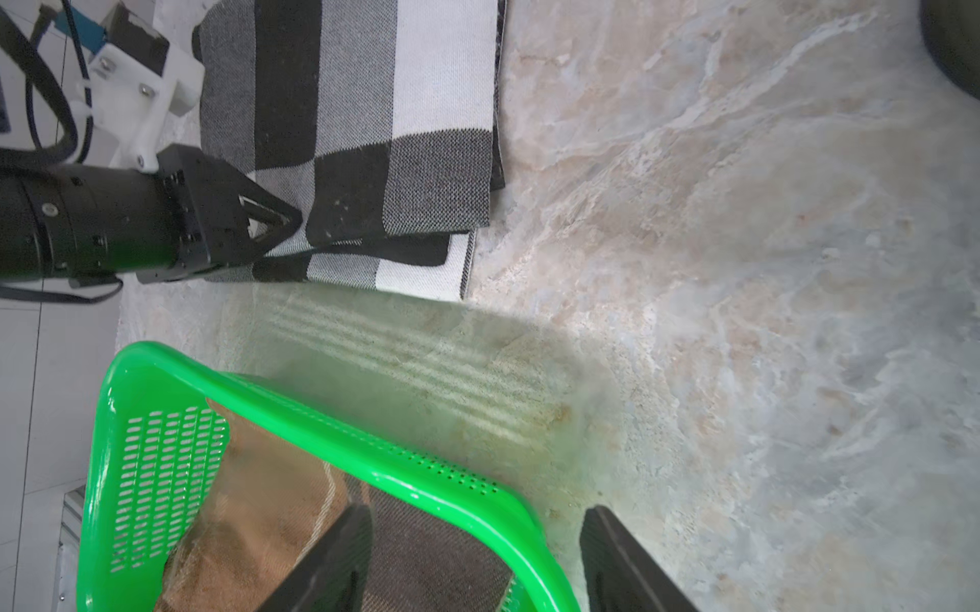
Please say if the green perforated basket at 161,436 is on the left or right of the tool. The green perforated basket at 161,436? left.
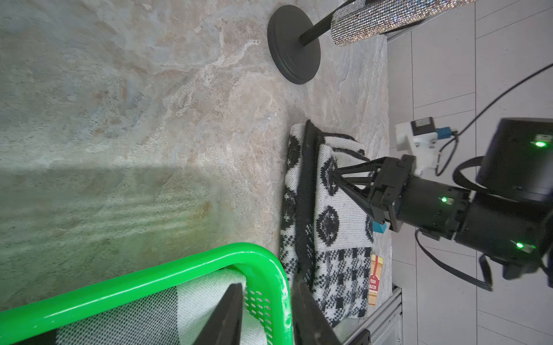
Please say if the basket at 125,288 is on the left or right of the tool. The basket at 125,288? left.
